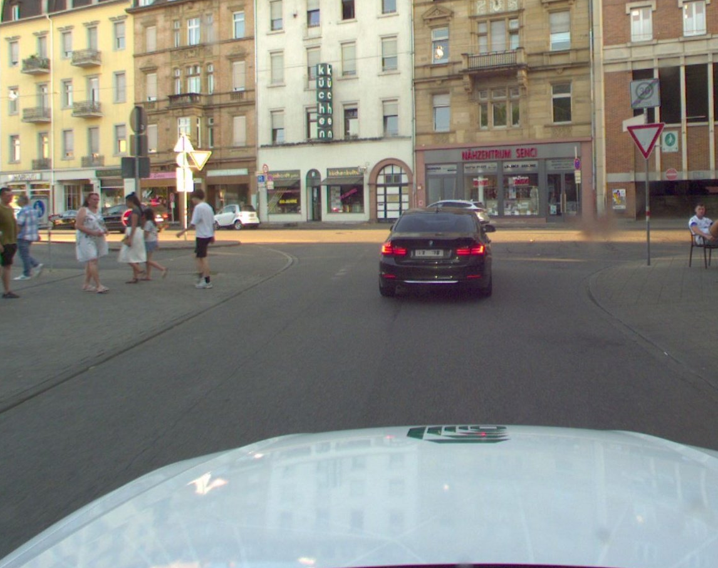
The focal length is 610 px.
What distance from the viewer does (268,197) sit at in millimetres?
41777

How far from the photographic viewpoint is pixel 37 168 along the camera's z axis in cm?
5306

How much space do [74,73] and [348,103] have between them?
2524cm

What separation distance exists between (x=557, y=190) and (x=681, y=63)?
1242 cm

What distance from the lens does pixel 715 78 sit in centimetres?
3144

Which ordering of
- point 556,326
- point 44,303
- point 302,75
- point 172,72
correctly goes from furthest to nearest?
1. point 172,72
2. point 302,75
3. point 44,303
4. point 556,326

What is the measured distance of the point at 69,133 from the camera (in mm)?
51093

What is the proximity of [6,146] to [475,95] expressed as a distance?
41917mm

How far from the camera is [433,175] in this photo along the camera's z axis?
3565cm

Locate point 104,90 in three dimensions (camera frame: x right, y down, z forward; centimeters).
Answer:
(-1921, -1482, 4859)

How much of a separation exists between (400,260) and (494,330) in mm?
2276

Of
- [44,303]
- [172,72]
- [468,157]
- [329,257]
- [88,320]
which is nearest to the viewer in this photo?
[88,320]

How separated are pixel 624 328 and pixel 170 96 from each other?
144ft

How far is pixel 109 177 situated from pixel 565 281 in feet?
148

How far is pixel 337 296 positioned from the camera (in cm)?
1041

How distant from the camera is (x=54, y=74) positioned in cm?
5124

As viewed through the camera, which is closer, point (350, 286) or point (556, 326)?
point (556, 326)

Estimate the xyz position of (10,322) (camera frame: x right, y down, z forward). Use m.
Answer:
(-4.74, 0.46, 9.47)

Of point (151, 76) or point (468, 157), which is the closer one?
point (468, 157)

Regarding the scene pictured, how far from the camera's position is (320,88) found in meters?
37.5

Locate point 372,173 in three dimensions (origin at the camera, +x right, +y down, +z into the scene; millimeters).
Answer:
(1022, -6794, 37558)

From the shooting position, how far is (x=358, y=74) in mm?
37276
